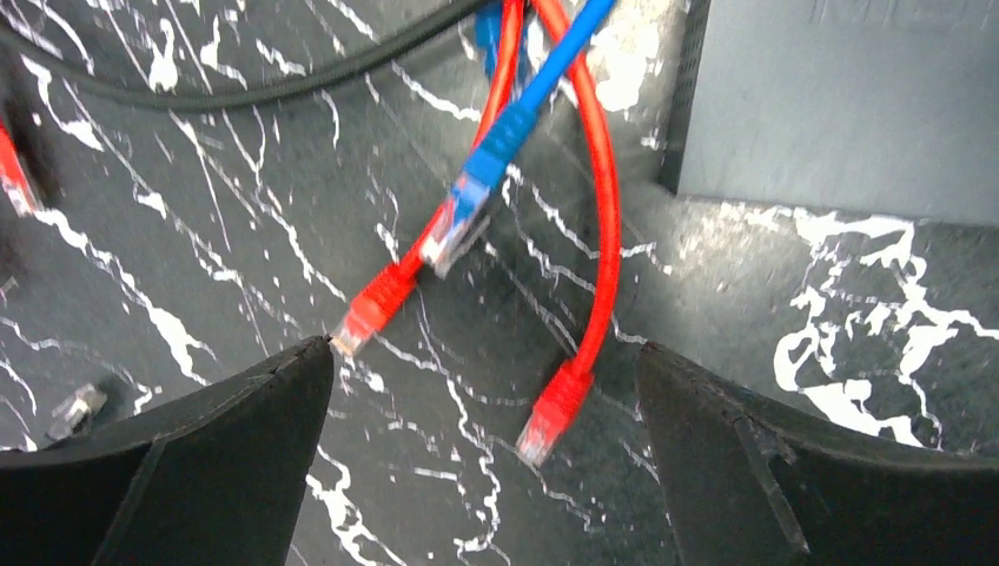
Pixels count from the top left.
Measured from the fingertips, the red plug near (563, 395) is 3.8 cm away.
